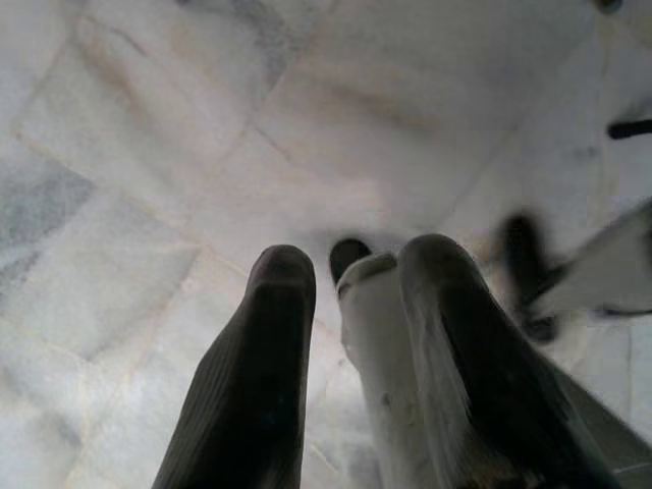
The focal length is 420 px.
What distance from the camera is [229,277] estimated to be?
0.63 metres

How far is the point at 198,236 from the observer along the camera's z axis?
2.038 ft

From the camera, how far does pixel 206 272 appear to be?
62.6 cm

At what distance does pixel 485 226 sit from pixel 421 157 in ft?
0.48

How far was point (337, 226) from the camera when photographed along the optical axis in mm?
625

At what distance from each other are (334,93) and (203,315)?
390 mm

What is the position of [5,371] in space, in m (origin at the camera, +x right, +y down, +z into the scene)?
(-0.500, 0.195, 0.632)

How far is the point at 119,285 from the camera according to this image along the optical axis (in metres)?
0.62

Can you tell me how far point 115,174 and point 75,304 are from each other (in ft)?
0.68

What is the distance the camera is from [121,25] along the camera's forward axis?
0.59m

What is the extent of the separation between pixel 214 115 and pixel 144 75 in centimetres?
11.8

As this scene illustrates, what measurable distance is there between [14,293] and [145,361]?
0.724ft

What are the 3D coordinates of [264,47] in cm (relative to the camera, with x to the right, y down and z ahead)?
(-9.5, -29.0, 60.0)

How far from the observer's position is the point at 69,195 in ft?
2.01

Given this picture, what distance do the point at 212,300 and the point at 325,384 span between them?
219 millimetres

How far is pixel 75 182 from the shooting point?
610mm

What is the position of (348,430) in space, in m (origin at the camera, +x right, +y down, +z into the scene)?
(0.031, 0.293, 0.648)

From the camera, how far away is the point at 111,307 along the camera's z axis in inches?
24.72
